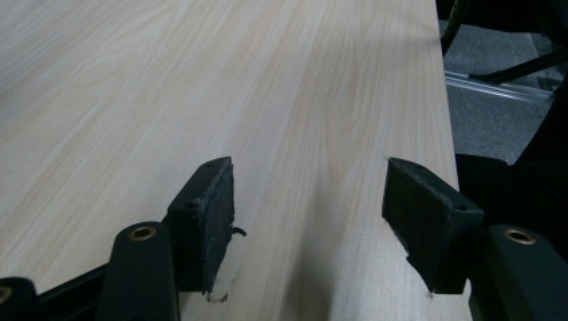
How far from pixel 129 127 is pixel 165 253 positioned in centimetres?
14.5

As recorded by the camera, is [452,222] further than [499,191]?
No

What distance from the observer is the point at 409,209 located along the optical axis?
88mm

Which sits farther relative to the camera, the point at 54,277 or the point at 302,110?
the point at 302,110

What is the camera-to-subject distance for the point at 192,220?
7.0 centimetres

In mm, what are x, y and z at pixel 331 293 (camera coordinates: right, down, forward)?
(21, 60, 132)

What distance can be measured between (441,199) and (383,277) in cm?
7.8

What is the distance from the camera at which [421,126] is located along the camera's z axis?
195mm

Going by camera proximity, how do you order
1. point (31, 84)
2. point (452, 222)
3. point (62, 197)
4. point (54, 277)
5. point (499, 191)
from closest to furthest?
point (452, 222) → point (54, 277) → point (62, 197) → point (31, 84) → point (499, 191)

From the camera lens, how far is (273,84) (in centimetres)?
21.1

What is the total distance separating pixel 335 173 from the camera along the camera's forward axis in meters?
0.17

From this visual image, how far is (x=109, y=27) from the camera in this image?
0.783ft

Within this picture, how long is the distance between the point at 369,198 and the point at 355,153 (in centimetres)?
3.1

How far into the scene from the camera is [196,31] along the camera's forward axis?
242mm

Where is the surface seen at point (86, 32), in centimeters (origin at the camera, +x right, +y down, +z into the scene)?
(-15.9, -10.3, 23.2)

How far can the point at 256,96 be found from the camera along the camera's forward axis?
20.2cm

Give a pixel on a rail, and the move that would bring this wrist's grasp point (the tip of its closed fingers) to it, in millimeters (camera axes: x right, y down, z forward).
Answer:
(494,86), offset (930, -340, 1172)

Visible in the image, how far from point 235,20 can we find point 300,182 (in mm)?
172
